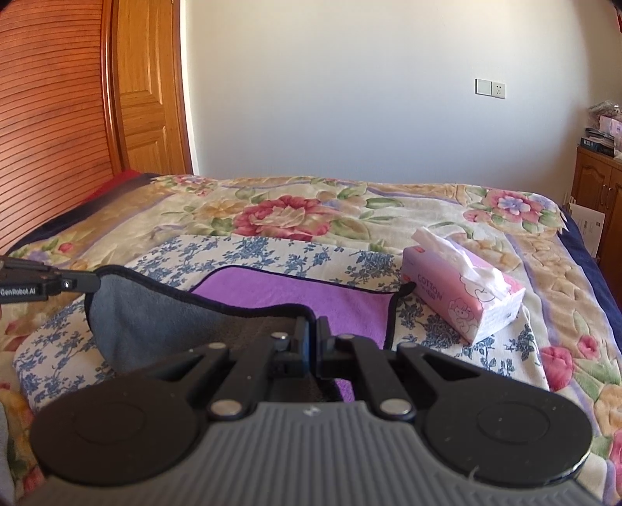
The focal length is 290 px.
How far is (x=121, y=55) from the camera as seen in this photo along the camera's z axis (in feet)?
3.593

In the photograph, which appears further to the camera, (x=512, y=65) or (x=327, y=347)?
(x=512, y=65)

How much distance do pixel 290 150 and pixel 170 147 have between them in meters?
0.838

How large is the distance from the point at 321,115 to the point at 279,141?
0.319 meters

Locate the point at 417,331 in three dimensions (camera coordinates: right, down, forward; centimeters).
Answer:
(12.2, 8.9, 31.3)

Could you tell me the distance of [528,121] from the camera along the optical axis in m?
1.086

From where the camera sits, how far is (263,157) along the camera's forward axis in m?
1.760

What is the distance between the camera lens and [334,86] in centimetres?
140.2

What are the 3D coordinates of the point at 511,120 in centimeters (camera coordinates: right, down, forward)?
(105.5, -71.2, 112.7)

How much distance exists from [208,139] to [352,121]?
1.026m

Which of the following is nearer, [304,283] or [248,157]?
[304,283]

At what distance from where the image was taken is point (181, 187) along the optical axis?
934 mm

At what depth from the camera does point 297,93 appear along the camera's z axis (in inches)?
58.50

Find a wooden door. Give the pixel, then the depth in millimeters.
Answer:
(147,86), 1367 millimeters

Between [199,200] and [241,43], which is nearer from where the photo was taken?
[199,200]

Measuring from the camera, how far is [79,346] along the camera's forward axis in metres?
0.280

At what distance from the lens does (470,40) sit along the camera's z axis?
1.005 m

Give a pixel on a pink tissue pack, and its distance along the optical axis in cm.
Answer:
[463, 296], 28.1 cm

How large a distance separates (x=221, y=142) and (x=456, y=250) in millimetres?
1858
